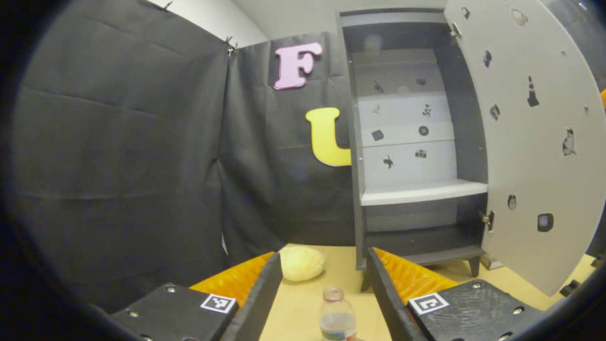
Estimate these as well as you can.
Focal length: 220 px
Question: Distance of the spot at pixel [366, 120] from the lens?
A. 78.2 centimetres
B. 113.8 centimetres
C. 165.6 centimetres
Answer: A. 78.2 centimetres

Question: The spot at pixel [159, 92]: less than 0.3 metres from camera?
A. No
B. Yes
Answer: A. No

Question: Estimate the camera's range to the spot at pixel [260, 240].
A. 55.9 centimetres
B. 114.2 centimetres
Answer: B. 114.2 centimetres

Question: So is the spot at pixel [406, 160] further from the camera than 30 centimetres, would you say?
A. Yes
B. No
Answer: A. Yes

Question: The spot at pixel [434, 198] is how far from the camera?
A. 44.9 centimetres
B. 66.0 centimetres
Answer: A. 44.9 centimetres

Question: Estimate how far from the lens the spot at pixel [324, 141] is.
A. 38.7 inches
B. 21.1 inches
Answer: A. 38.7 inches

